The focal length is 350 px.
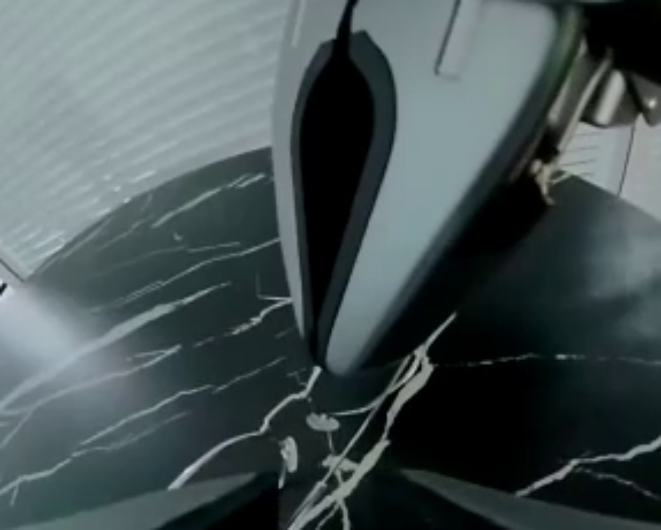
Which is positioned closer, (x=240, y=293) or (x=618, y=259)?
(x=618, y=259)

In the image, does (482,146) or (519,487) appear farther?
(519,487)

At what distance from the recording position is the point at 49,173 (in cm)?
44.6

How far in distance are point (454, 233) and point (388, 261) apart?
0.02m

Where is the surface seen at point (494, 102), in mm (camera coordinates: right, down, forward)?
(34, -35, 67)

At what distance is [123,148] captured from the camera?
43.3 centimetres

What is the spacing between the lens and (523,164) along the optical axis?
3.01 inches

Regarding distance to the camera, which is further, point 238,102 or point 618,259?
point 238,102

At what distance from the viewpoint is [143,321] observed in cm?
23.2

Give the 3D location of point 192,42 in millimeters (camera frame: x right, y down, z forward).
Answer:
(-154, -255, 352)

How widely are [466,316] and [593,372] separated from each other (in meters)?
0.06

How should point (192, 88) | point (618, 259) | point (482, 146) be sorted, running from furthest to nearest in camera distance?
point (192, 88) → point (618, 259) → point (482, 146)

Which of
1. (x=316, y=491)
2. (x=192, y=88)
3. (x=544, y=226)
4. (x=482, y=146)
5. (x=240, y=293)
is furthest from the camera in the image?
(x=192, y=88)

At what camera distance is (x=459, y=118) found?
7.2 centimetres

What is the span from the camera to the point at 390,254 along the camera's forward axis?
94 millimetres

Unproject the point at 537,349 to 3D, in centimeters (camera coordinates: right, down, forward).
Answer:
(9.1, 3.5, 13.6)

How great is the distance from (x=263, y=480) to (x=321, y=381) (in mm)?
73

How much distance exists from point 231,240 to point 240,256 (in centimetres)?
2.5

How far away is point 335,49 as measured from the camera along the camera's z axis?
0.10m

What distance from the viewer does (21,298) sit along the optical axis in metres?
0.35

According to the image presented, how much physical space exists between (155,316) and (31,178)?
1.451ft

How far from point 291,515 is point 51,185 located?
0.59 meters

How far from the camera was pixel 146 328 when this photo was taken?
0.23m
